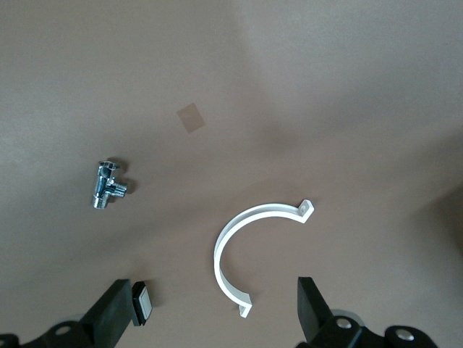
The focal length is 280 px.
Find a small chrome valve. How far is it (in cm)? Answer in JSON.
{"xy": [108, 185], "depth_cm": 34.0}
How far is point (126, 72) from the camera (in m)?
0.32
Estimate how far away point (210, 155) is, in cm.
35.8
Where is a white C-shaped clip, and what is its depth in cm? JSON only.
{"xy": [222, 247], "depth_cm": 37.9}
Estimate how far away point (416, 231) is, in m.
0.43
